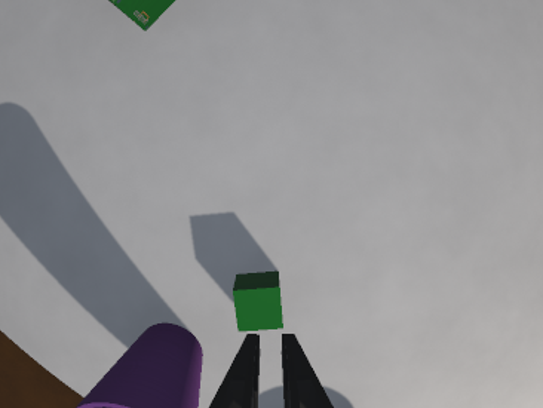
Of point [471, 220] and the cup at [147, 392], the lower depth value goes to the cup at [147, 392].
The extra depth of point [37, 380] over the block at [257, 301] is 29.5 cm.
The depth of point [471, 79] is 23.7 cm.
